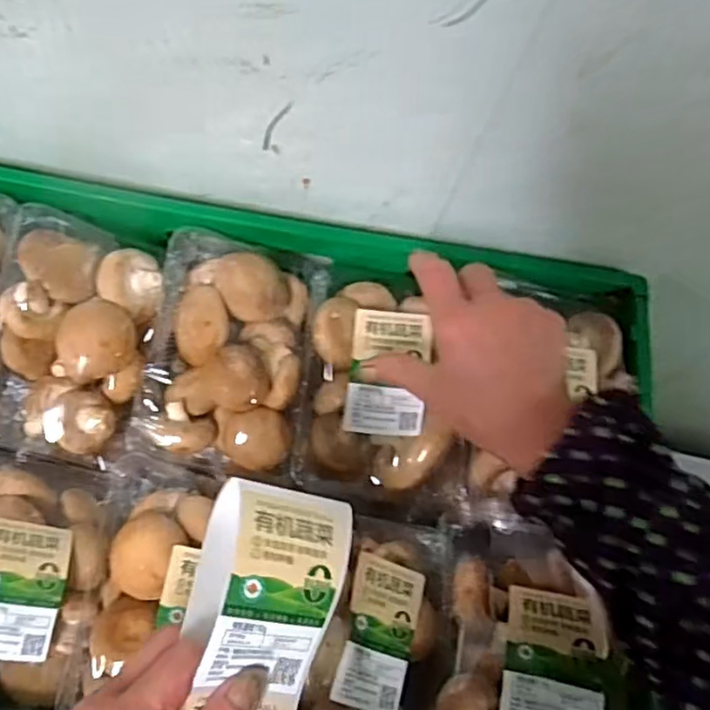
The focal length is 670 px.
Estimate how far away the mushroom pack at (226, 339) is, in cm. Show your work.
Edges: (257, 247), (208, 474)
True size ≈ 17.1 cm
Size in pixels = sqrt((257 - 208)^2 + (474 - 247)^2) = 232 px
Distance from the camera = focal length * true size / size in pixels = 670 * 17.1 / 232 = 49.4 cm
